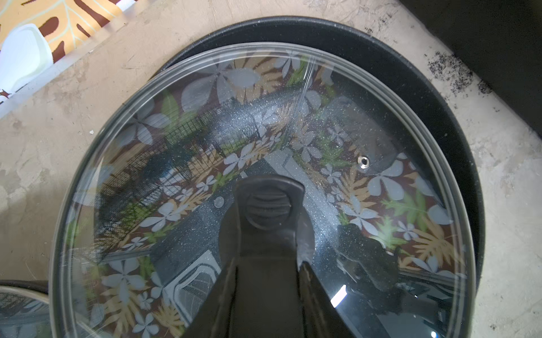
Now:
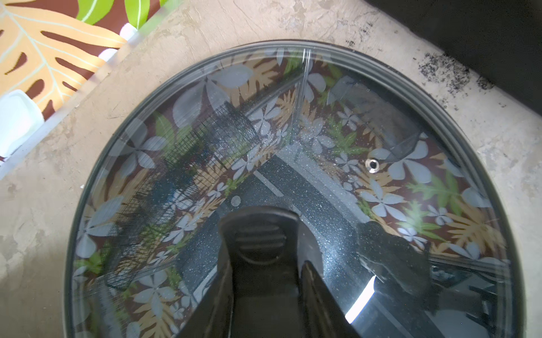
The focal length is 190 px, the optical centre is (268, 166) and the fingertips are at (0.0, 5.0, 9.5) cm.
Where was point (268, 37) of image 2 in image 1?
[291, 12]
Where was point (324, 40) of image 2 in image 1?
[344, 23]
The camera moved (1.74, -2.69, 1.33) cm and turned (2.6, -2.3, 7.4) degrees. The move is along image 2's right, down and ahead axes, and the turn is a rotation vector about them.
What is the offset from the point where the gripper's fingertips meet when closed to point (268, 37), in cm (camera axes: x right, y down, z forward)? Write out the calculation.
Same point in image 1: (291, 12)
Lens distortion: small, but non-square pixels can throw off triangulation
Estimated depth: about 25.8 cm
Right of the camera: about 0.0 cm
Down from the camera: about -16.4 cm
Offset = (right, down, depth) - fingertips = (0.0, -16.4, 25.8) - (0.0, 5.0, 9.5) = (0.0, -21.4, 16.3) cm
Between the fingers? no
